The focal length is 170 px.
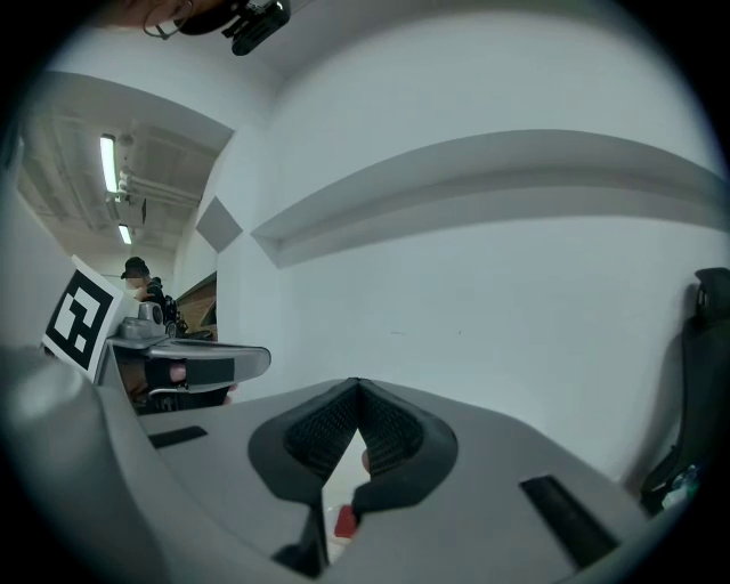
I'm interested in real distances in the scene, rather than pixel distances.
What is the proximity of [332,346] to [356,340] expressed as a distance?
0.356 feet

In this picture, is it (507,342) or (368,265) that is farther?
(368,265)

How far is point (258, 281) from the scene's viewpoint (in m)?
0.70

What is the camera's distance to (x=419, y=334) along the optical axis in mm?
459

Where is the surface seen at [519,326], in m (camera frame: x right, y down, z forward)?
(0.380, 0.084, 0.333)

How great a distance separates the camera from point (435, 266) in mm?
447

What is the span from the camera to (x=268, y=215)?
602 mm

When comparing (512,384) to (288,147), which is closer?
(512,384)

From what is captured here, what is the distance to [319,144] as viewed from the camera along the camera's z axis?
0.49m

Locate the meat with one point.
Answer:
(343, 521)

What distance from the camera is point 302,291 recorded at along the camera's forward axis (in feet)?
2.29

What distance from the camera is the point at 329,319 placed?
0.62m

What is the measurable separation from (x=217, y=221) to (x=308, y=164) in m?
0.54

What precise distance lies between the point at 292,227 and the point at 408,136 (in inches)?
21.88

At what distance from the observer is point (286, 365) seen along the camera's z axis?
2.432 ft

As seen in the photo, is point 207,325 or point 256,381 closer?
point 256,381

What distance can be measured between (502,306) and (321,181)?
0.61m

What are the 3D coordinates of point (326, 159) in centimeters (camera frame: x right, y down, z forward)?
(-11.8, -42.4, 46.1)
